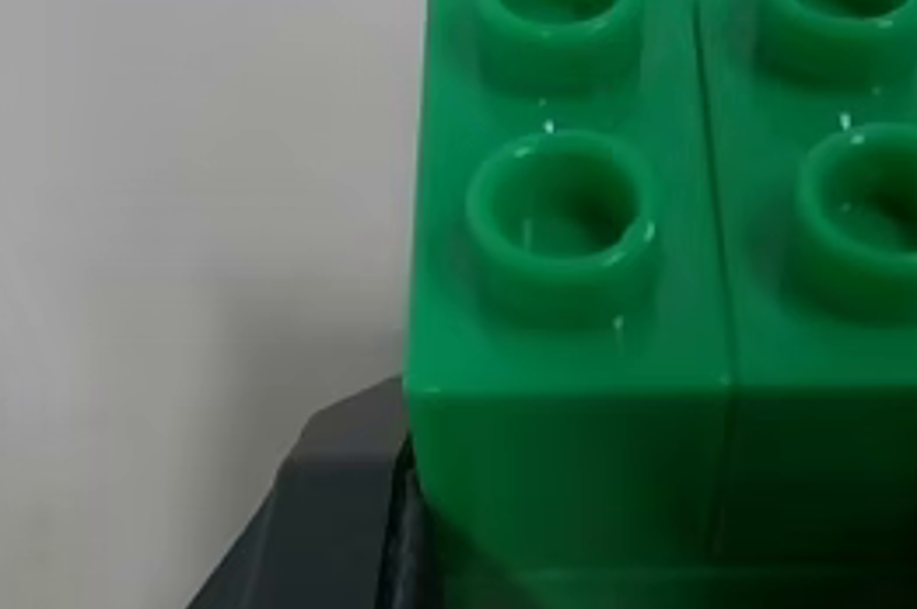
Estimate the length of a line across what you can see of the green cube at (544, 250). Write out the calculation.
Actual size ≈ 1.6 cm
Endpoints: (414, 250), (715, 250)
Size in the image = 715 − 414 = 301 px
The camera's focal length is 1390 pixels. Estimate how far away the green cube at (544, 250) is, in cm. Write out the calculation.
Depth = focal length × actual size / size in the image = 1390 × 1.6 / 301 = 7.4 cm
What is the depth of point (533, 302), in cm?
7.1
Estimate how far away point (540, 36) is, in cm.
7.9
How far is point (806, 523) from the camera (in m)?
0.079
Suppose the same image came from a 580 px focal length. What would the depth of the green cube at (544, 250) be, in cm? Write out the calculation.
Depth = focal length × actual size / size in the image = 580 × 1.6 / 301 = 3.1 cm
